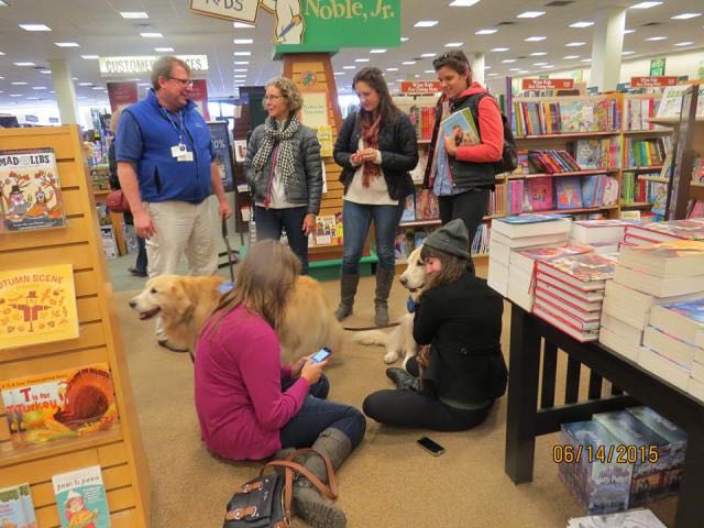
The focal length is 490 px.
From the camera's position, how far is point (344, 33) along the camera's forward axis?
4.55m

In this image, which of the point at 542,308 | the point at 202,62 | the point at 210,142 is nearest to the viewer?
the point at 542,308

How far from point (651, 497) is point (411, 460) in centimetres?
91

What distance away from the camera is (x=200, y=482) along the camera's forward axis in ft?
6.79

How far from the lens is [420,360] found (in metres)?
2.51

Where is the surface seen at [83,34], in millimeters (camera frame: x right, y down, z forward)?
(-6125, -5223, 11148)

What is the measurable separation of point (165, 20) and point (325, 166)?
25.5 ft

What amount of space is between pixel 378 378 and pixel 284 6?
3212 mm

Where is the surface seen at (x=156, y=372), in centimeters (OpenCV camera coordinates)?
(-125, 70, 314)

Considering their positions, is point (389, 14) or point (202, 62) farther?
point (202, 62)

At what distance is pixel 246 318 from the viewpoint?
176 centimetres

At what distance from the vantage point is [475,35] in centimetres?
1340

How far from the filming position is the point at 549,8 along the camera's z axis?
10555 mm

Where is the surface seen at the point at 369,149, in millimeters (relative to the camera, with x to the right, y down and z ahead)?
(117, -787, 3350)

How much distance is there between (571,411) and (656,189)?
14.7 feet

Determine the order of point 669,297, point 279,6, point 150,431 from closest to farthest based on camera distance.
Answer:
1. point 669,297
2. point 150,431
3. point 279,6

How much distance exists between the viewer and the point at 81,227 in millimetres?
1455

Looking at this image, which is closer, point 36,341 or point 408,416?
point 36,341

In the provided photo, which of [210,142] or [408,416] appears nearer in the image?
[408,416]

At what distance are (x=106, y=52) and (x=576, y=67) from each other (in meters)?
18.3

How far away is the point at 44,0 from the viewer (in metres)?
8.36

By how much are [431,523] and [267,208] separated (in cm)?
232

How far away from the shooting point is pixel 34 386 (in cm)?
142
